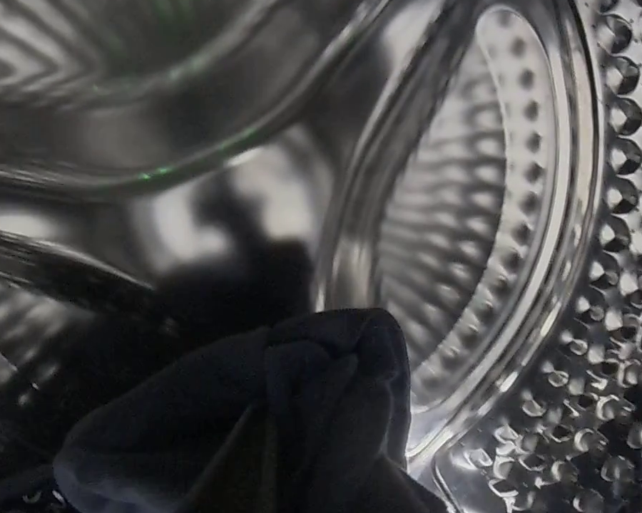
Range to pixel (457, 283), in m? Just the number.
0.267
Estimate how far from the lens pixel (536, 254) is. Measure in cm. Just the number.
27.7
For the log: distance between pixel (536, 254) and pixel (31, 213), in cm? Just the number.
33.8
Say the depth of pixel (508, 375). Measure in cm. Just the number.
28.0
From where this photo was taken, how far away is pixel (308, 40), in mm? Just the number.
145
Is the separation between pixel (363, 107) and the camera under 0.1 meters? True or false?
false
